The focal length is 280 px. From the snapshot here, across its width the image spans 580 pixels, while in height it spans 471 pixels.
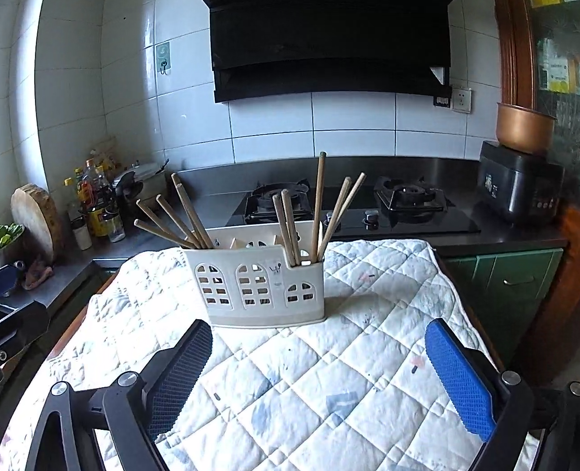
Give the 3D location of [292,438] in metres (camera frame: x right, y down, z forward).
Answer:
(-0.002, 0.220, 0.242)

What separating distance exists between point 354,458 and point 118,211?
97.3cm

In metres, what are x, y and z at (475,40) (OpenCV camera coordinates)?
(0.753, -0.849, 0.750)

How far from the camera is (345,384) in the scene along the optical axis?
300 mm

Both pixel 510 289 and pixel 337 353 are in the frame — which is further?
pixel 510 289

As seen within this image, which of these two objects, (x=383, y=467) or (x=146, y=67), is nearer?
(x=383, y=467)

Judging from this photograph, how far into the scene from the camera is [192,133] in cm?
106.7

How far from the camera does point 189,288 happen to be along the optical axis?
0.52m

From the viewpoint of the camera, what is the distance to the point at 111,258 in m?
0.72

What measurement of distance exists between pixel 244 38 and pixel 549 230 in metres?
1.25

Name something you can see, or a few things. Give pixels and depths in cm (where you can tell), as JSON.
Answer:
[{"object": "range hood", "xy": [326, 22], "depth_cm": 75.3}, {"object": "steel counter", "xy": [519, 233], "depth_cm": 62.0}, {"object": "gas hob", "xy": [349, 206]}]

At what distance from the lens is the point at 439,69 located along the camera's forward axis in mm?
805

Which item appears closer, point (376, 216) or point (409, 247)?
point (409, 247)

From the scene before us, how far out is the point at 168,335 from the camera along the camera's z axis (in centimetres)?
40.0

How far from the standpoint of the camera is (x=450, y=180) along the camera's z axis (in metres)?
1.02

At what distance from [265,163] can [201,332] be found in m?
1.03

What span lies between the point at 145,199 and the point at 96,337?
0.70 meters

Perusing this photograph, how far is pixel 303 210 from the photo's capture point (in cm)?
84.2
